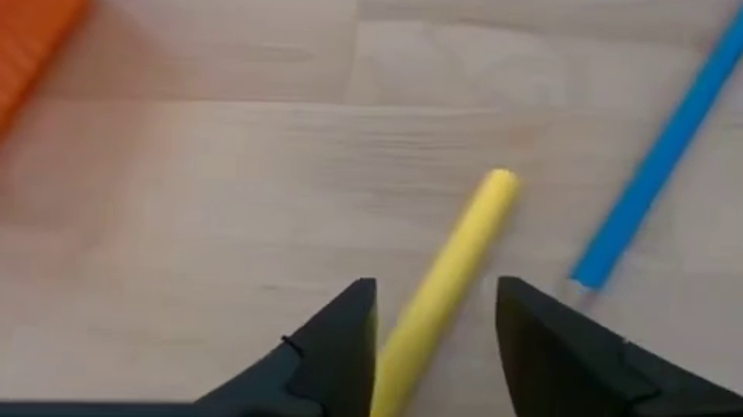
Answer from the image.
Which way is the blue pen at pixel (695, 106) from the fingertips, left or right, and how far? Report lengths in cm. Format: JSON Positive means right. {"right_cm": 8.1}
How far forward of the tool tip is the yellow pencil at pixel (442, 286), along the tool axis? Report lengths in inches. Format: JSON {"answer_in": 0.7}
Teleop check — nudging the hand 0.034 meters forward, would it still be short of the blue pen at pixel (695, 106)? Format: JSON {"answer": true}
